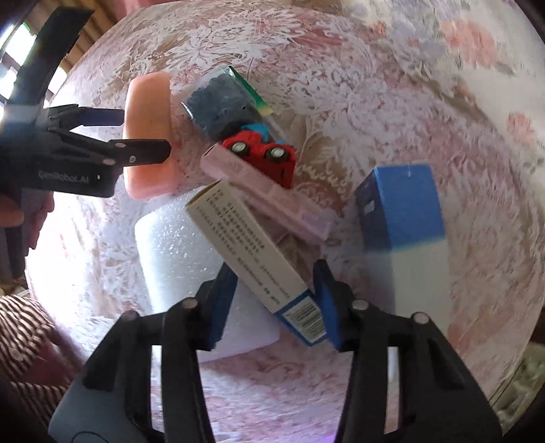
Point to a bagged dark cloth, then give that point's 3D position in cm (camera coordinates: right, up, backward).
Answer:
[221, 104], at (-4.5, 10.2, -16.2)

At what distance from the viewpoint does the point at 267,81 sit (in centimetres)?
19.1

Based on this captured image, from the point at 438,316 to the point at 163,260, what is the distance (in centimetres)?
18.3

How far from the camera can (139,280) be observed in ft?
0.52

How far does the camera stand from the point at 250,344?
119 millimetres

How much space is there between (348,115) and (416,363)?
7.65 inches

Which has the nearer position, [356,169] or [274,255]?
[274,255]

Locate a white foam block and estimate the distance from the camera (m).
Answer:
[176, 245], 0.129 m

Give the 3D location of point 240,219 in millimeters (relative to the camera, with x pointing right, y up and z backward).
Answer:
(-15, 1, -98)

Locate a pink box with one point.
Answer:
(266, 193)

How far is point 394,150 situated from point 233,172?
142mm

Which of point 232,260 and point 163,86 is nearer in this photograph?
point 232,260

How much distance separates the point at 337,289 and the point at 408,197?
0.07 meters

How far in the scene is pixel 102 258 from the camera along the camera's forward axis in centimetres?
16.9

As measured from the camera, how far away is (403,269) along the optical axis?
101 millimetres

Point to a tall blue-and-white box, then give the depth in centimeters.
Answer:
[403, 217], 10.5 centimeters

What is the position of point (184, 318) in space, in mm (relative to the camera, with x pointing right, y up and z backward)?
(-34, -38, -71)

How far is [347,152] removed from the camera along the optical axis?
16.4 centimetres

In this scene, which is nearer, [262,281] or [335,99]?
[262,281]

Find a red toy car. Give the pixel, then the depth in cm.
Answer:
[266,152], 13.3 cm

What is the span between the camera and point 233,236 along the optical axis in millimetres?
98

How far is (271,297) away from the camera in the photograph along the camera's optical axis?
0.10 meters
